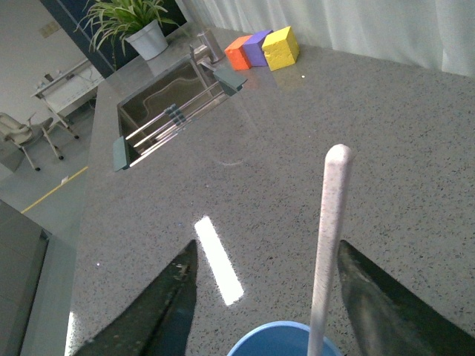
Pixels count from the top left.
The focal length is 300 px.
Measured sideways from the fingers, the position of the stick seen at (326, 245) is 19 millimeters to the right.
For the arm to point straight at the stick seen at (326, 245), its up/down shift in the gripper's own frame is 7 millimeters up.
